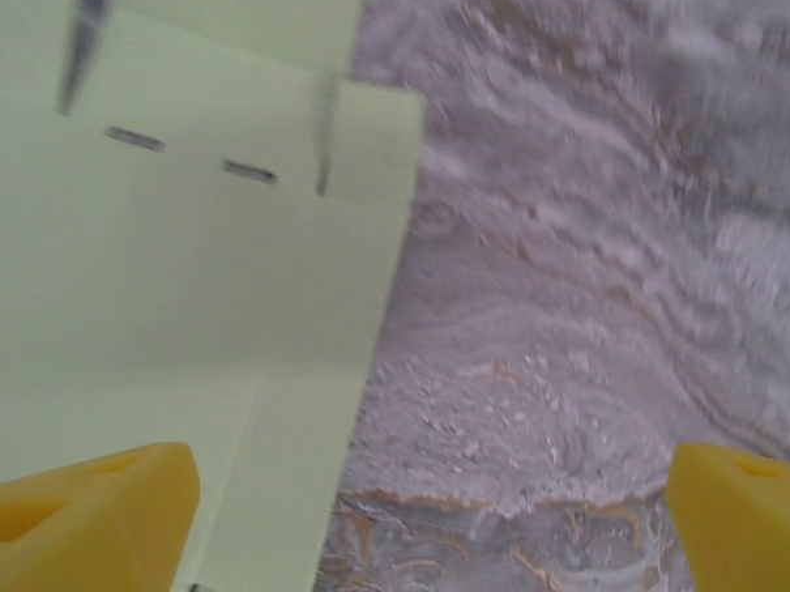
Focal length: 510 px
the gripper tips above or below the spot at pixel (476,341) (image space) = below
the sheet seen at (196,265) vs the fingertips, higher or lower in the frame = higher
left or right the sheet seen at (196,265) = left
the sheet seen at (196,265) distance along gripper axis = 4 inches
